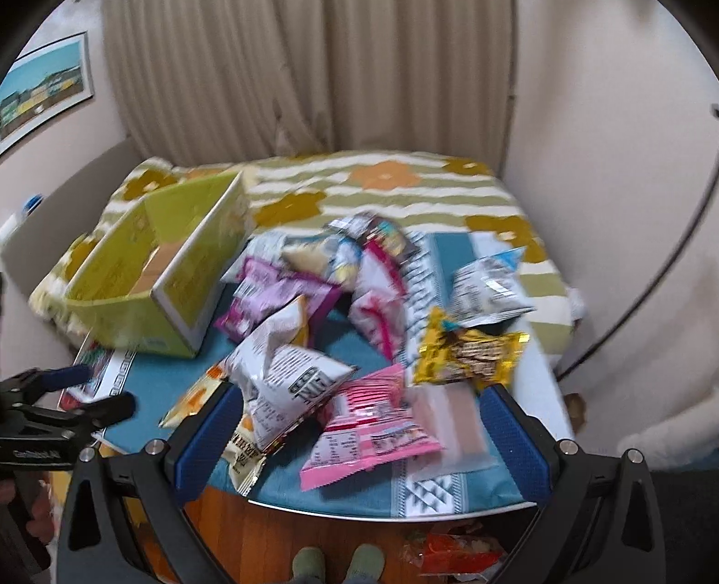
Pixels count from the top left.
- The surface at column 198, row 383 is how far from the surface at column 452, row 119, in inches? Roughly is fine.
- 56 in.
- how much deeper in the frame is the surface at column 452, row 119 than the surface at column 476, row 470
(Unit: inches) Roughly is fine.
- 37 in.
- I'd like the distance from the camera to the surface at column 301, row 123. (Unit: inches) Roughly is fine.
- 44 in.
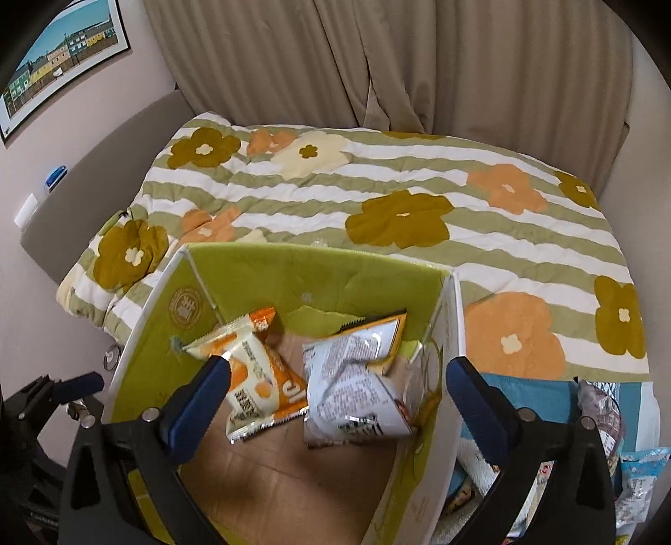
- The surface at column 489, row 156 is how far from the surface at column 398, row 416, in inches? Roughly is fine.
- 34 in.
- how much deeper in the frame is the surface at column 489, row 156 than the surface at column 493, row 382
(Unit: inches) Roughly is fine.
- 18 in.
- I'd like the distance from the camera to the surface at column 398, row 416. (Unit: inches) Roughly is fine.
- 6 in.
